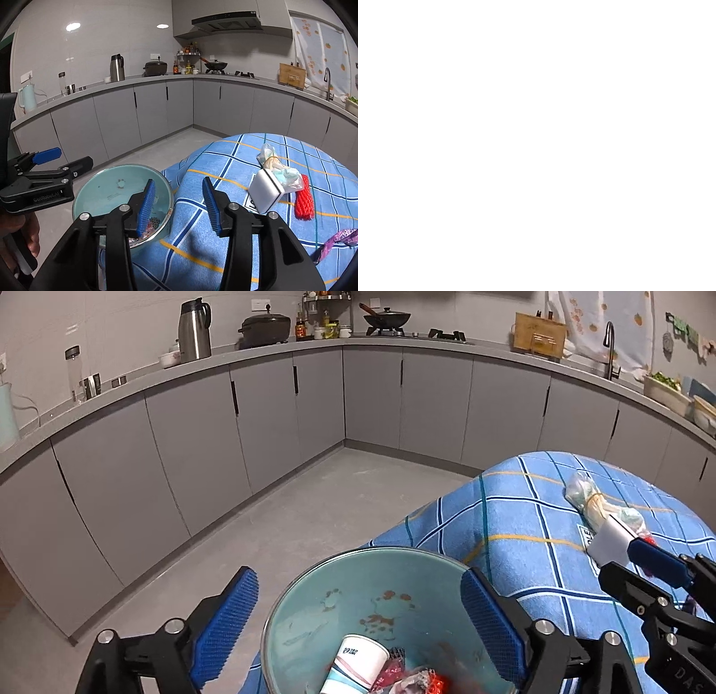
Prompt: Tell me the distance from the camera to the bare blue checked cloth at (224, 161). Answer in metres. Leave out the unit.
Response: 0.297

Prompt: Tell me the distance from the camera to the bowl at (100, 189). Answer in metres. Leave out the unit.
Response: 0.308

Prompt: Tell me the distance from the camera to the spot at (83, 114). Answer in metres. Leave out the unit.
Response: 0.903

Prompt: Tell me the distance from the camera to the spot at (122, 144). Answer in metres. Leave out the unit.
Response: 1.286

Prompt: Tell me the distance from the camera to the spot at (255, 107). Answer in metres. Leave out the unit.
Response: 1.208

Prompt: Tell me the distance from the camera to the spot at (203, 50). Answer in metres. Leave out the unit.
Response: 1.829

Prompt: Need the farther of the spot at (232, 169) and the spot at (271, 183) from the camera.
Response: spot at (232, 169)

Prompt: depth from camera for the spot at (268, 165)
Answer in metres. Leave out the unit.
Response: 0.239

